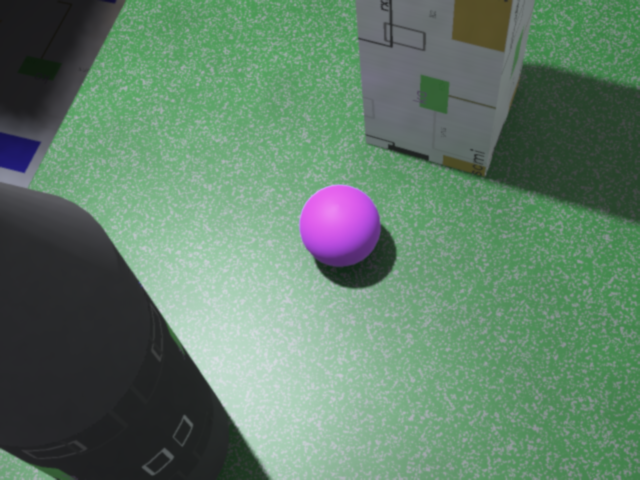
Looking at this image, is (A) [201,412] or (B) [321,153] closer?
(A) [201,412]

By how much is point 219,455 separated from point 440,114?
20.4cm

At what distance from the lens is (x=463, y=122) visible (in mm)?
445

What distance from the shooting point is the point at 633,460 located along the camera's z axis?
40.8 centimetres

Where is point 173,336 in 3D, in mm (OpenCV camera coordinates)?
(-58, 38, 339)

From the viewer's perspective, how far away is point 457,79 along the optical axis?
1.364 feet

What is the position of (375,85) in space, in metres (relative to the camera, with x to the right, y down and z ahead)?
(0.029, -0.080, 0.446)

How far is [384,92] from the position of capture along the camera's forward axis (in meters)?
0.448

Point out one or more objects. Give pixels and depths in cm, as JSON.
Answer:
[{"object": "ball", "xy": [339, 225], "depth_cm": 43.2}]

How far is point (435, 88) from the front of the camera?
1.407ft

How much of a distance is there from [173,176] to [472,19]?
0.677 ft

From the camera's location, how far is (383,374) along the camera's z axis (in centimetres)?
43.7

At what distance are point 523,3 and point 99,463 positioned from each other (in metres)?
0.271

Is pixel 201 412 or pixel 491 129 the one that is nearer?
pixel 201 412

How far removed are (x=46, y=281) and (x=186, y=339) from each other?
8.68 inches

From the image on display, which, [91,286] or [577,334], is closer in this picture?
[91,286]

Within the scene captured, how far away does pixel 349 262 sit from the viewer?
1.460ft

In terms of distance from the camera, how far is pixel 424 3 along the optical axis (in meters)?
0.378
